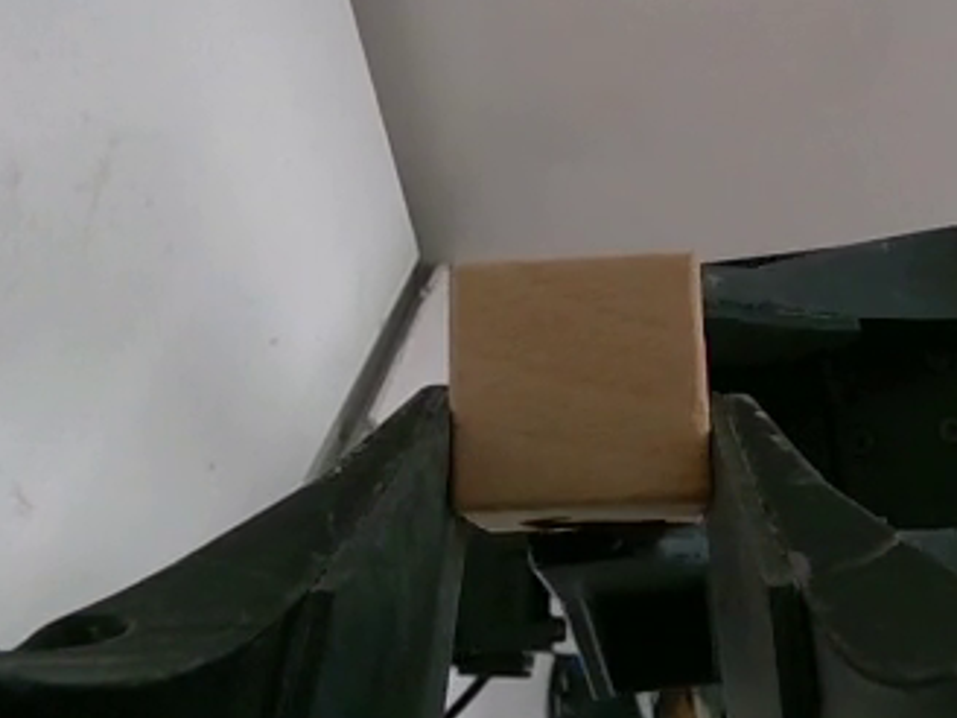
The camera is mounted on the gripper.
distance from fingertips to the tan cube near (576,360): 0.020 m
